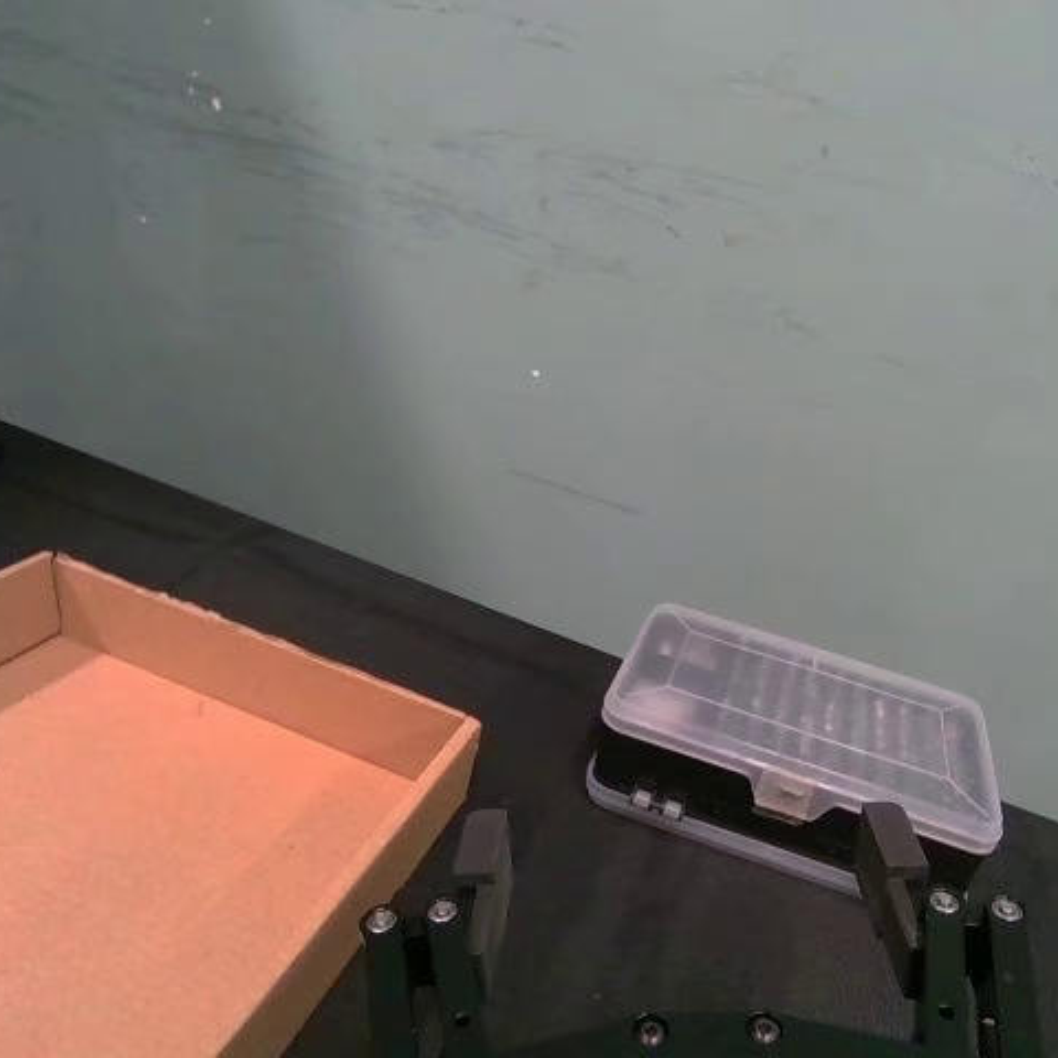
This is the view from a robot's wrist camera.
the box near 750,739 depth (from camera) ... 341 millimeters
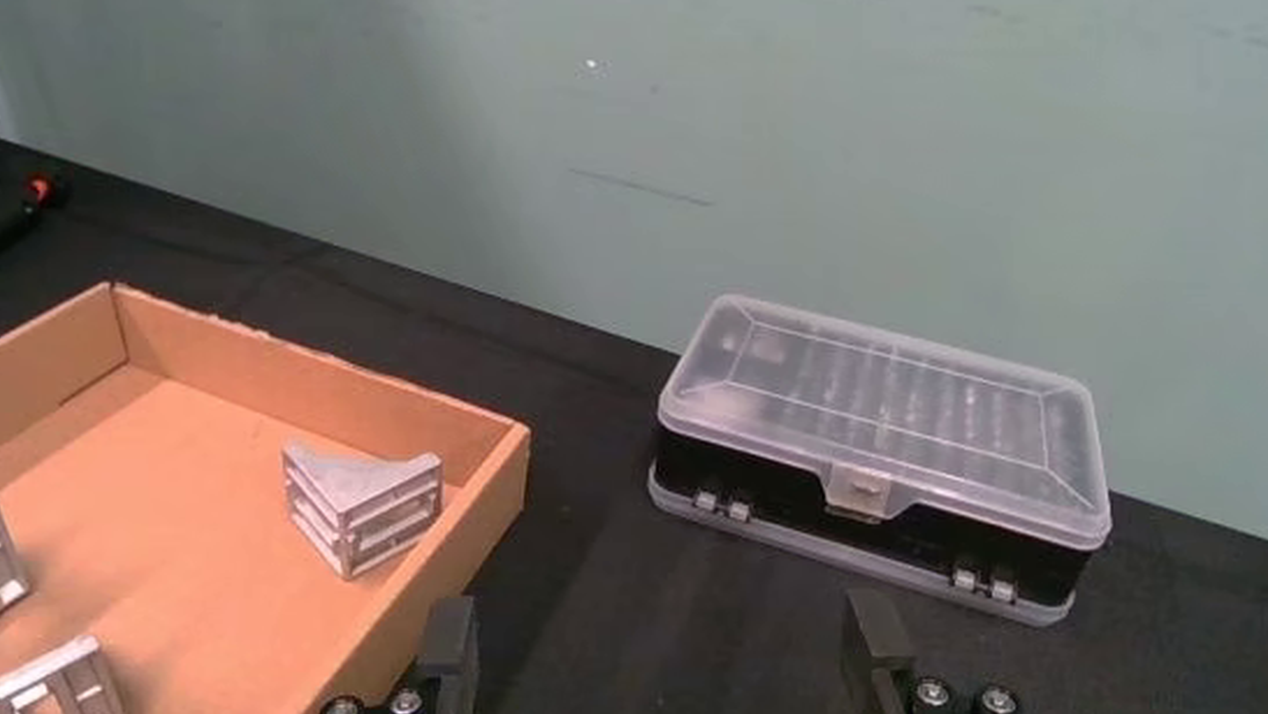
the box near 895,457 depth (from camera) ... 322 millimeters
